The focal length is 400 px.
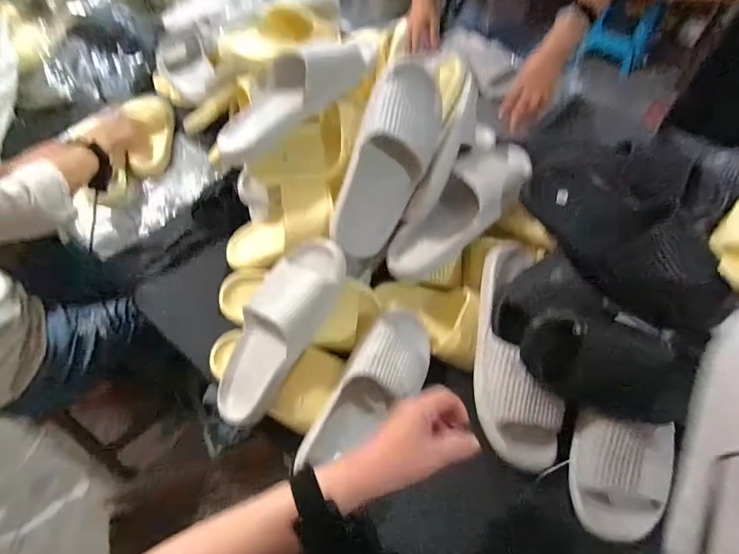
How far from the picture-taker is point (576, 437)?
1.689ft

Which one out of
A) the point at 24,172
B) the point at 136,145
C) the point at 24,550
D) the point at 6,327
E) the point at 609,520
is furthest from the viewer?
the point at 24,550

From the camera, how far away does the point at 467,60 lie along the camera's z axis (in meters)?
0.98

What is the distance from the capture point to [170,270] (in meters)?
0.70

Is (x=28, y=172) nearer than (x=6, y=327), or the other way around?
(x=28, y=172)

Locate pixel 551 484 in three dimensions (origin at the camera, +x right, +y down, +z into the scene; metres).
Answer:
(0.227, 0.259, 0.503)

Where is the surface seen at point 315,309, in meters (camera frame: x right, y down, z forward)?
(-0.069, 0.041, 0.517)

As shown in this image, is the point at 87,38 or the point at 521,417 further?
the point at 87,38

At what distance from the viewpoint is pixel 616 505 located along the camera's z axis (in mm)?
473

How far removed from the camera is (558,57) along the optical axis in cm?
83.5

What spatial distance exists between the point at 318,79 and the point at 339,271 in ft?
0.84

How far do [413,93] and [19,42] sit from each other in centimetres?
99.9

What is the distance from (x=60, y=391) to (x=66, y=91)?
0.67 meters

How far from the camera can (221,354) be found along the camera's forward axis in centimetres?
58.7

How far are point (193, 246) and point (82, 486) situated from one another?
1090 mm

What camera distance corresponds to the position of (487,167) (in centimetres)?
60.0

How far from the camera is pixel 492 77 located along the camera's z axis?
37.55 inches

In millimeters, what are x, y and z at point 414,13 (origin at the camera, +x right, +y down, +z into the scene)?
(115, -673, 1029)

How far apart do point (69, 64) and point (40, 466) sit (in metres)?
1.25

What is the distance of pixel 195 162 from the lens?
0.82m

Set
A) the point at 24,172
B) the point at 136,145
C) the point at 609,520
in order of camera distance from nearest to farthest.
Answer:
the point at 609,520 → the point at 24,172 → the point at 136,145

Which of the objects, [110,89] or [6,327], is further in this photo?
[110,89]

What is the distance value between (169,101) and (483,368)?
2.777 ft
